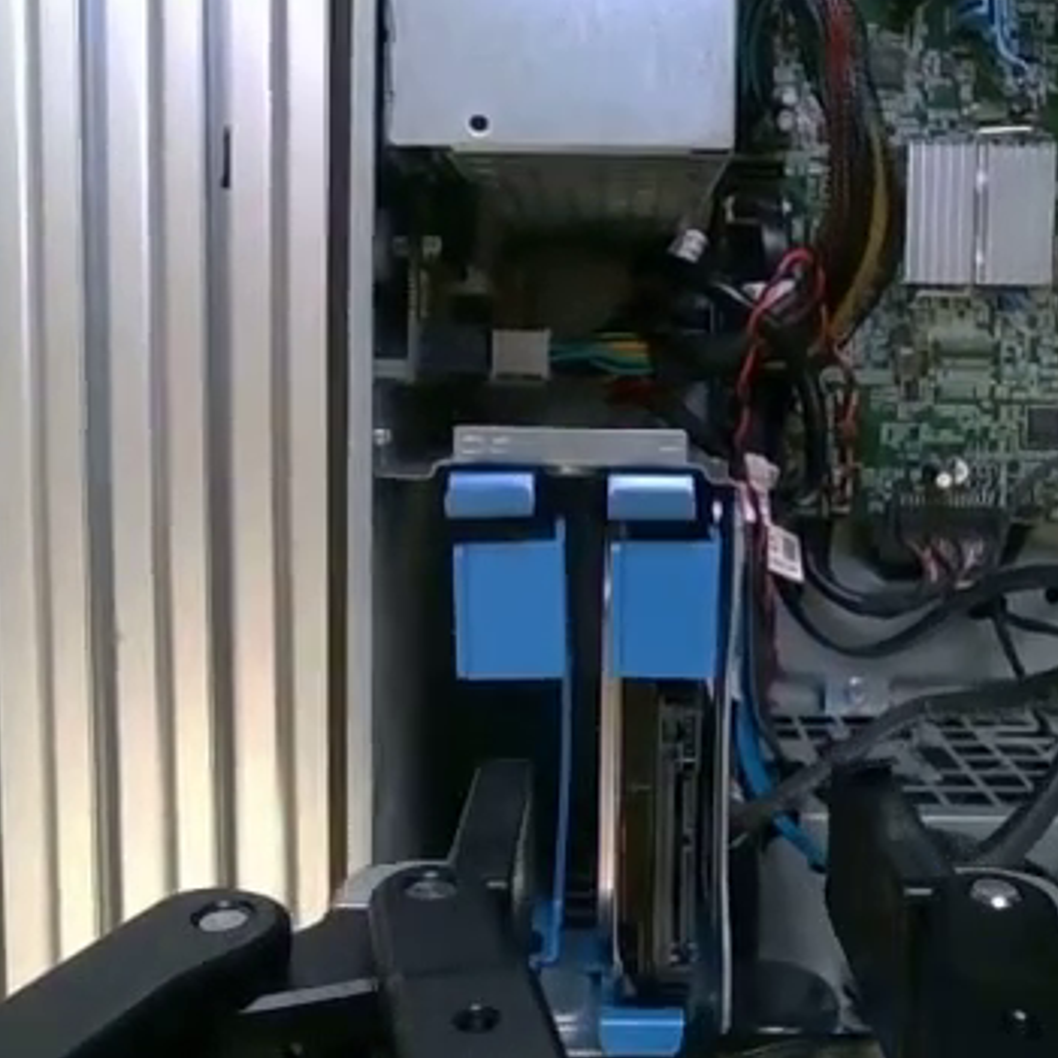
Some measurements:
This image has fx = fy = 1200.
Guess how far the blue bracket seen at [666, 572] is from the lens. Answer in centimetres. approx. 22.5 cm
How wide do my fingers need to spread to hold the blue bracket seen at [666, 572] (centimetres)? approx. 2.0 cm
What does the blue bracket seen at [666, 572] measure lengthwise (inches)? approx. 1.5 in
